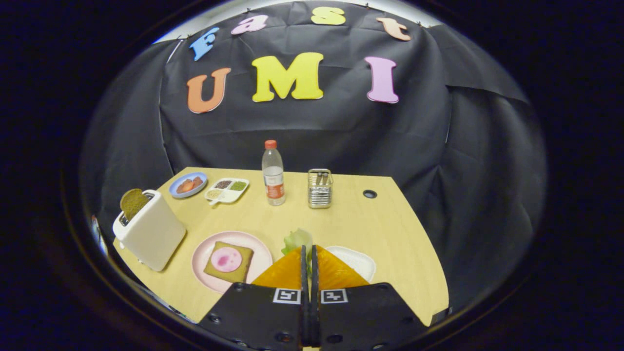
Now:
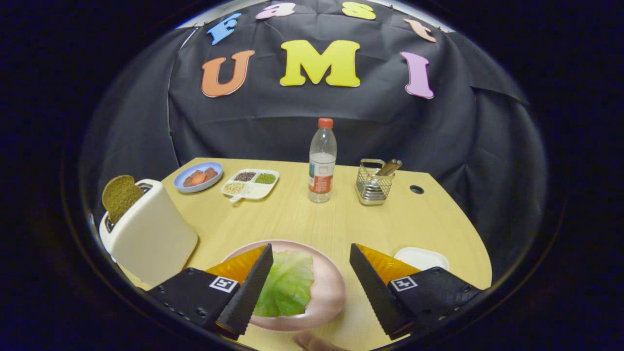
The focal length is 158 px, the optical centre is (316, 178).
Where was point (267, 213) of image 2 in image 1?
[235, 213]
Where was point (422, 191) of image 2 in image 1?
[375, 195]
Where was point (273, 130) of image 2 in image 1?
[249, 142]
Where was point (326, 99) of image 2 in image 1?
[293, 112]
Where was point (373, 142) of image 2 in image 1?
[336, 150]
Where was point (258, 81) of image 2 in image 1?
[235, 98]
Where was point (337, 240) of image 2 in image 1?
[280, 234]
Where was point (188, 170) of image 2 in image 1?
[180, 179]
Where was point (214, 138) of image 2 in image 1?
[201, 150]
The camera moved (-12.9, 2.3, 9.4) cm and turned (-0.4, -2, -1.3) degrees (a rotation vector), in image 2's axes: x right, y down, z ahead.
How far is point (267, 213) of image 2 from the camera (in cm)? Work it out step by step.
Same point in image 1: (235, 213)
Lens distortion: too large to triangulate
Estimated depth: about 36.4 cm
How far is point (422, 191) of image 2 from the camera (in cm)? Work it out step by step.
Same point in image 1: (375, 195)
Lens distortion: too large to triangulate
Estimated depth: about 46.2 cm
